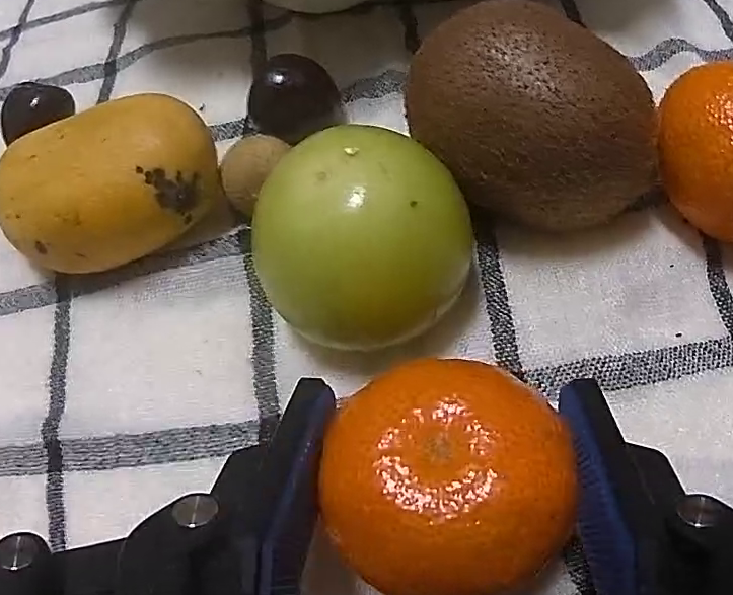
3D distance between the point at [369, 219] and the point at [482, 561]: 6cm.
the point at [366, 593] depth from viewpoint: 12cm.
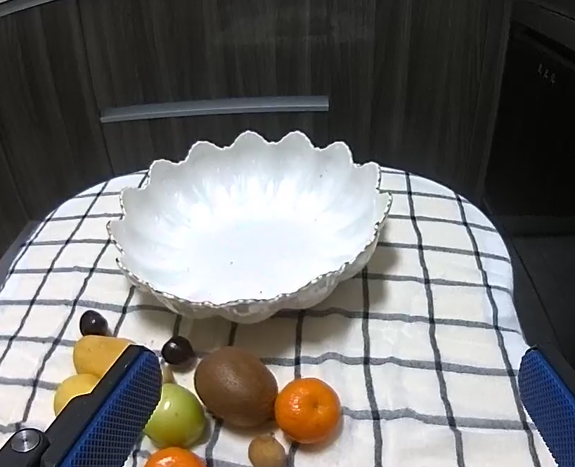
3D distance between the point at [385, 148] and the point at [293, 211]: 60cm.
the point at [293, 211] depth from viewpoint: 52cm.
